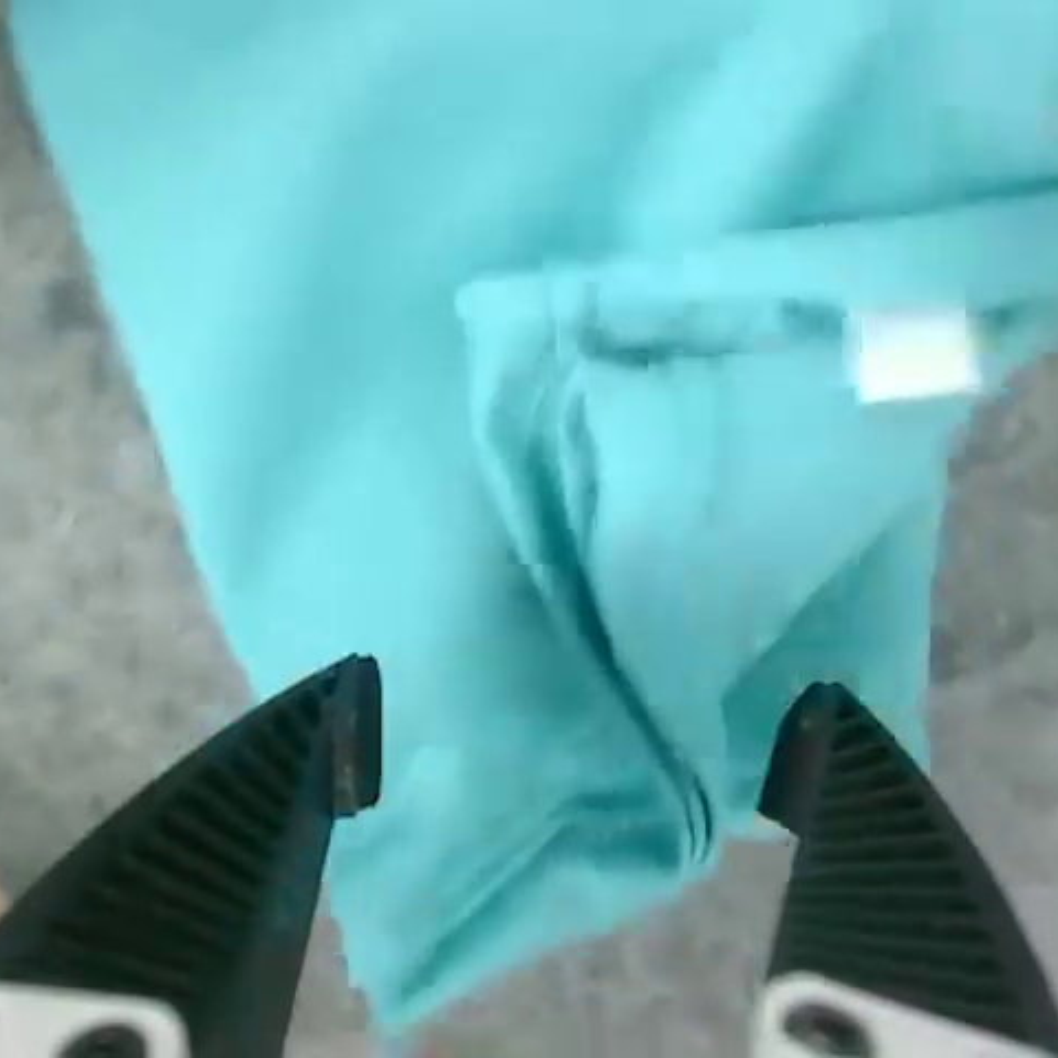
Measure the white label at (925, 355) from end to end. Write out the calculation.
True size: about 2.1 cm
Opposite edges: (847, 357), (977, 354)
Size in the image = sqrt((977 - 847)^2 + (357 - 354)^2) = 130 px
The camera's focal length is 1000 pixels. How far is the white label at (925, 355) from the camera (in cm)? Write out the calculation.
Distance = focal length * true size / size in the image = 1000 * 2.1 / 130 = 16.2 cm
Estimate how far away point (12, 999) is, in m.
0.072
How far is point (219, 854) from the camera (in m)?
0.095
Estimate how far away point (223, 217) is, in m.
0.159
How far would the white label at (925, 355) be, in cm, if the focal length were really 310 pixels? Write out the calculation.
Distance = focal length * true size / size in the image = 310 * 2.1 / 130 = 5.0 cm
